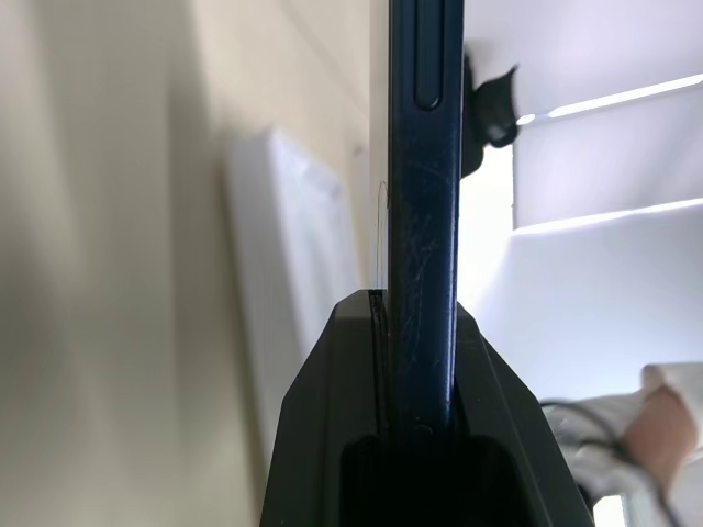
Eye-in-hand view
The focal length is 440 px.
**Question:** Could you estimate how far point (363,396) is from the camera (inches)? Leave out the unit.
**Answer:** 2.6

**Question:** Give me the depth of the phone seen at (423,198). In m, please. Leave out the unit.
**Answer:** 0.061

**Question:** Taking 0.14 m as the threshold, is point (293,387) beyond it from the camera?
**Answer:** no

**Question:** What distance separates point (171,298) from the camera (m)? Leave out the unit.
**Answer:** 0.146

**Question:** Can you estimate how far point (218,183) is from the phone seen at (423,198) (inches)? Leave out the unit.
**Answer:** 5.6

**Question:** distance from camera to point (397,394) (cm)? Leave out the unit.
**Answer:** 6.1

